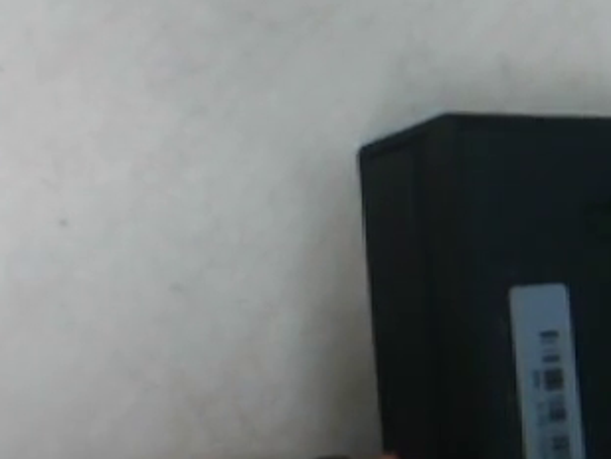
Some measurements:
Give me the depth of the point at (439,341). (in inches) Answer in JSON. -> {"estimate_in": 4.5}
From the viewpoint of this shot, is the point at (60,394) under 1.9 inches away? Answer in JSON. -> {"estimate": false}
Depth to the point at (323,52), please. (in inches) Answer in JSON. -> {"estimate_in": 5.4}
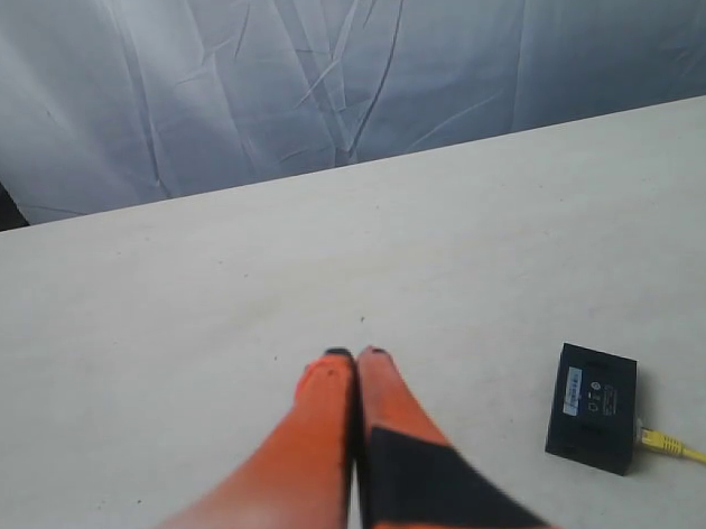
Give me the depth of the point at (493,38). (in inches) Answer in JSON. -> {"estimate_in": 29.3}
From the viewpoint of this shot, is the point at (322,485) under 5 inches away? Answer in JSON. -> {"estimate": true}
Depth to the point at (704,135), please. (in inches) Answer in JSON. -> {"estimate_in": 26.4}
